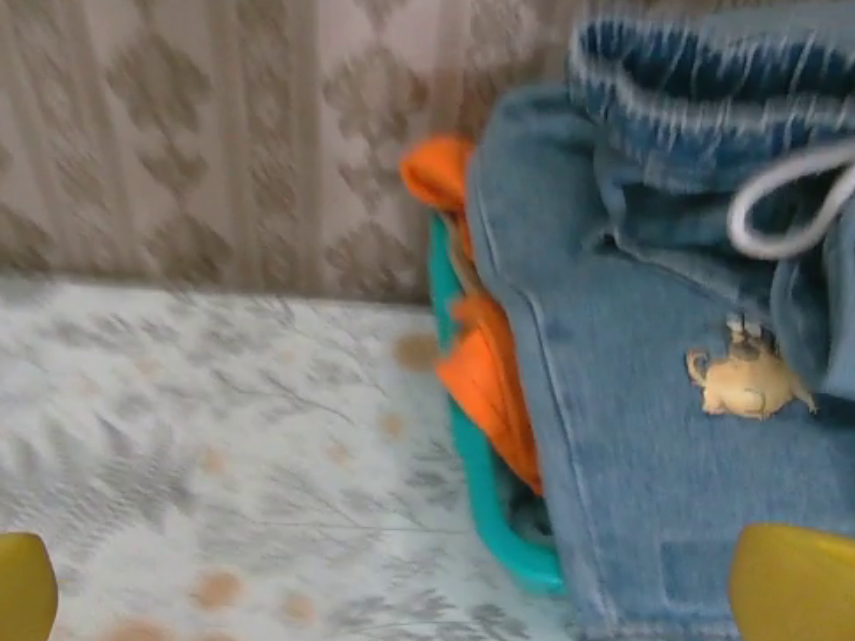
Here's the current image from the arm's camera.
Question: In the camera's view, would moving the gripper a little to the right bring it sideways nearer to the white drawstring at <766, 244>?
Answer: Yes

Question: In the unaltered camera image, is the small yellowish tag at <748, 381> to the left or right of the gripper?
Answer: Right

